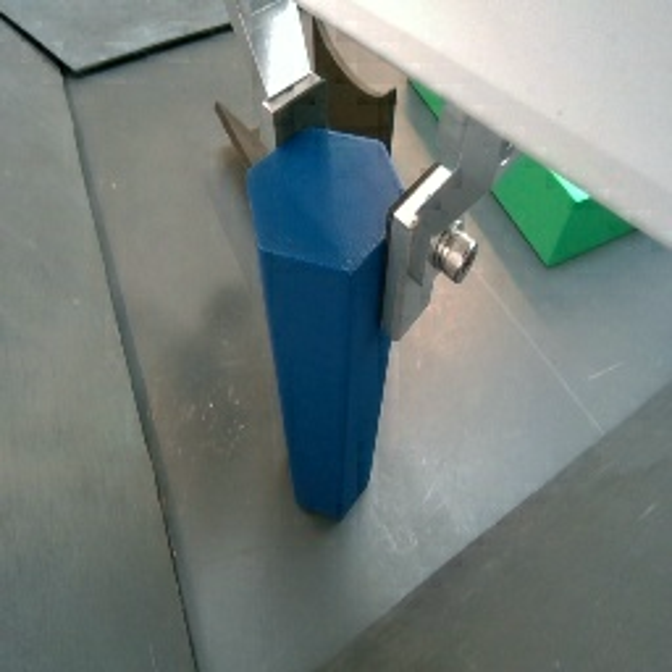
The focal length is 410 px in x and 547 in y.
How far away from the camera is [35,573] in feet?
0.55

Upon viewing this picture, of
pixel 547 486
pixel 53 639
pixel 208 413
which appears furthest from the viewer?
pixel 208 413

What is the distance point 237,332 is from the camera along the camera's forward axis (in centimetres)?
29.0

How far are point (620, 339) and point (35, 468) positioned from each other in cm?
35.8

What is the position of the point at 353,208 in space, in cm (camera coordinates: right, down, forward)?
(0.7, -2.8, 12.0)

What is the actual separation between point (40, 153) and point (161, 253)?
121 millimetres

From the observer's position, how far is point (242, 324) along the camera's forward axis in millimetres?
293

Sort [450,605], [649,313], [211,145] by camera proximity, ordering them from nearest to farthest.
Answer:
1. [450,605]
2. [649,313]
3. [211,145]

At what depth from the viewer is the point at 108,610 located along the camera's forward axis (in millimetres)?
178

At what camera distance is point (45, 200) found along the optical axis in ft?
0.99

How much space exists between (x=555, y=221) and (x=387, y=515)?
20.2 cm

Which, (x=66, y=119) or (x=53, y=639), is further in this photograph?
(x=66, y=119)

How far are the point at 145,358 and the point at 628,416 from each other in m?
0.32

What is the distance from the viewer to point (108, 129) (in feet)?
1.32

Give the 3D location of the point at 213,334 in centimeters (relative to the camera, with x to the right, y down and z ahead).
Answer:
(-8.1, -0.1, 28.9)

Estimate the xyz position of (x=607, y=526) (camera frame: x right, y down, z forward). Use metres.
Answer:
(0.128, 0.066, 0.186)

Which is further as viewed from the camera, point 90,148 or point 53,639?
point 90,148

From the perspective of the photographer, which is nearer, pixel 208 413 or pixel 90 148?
pixel 208 413

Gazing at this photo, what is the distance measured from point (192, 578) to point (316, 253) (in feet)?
0.56

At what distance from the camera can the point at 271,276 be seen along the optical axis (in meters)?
0.12

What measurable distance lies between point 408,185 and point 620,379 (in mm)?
196

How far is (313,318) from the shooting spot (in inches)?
4.91

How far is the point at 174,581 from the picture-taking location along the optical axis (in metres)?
0.20
